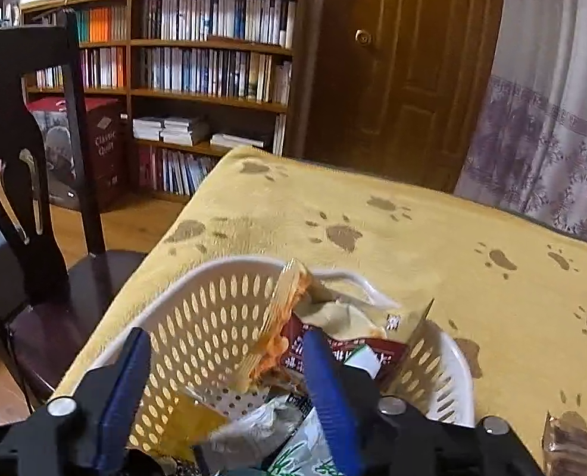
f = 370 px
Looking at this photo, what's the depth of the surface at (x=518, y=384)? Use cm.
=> 26.0 cm
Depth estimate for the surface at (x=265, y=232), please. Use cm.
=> 35.4 cm
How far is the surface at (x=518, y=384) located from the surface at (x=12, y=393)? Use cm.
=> 113.9 cm
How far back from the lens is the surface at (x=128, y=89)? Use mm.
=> 1598 mm
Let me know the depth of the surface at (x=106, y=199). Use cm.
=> 169.1 cm
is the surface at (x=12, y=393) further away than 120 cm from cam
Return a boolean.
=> False
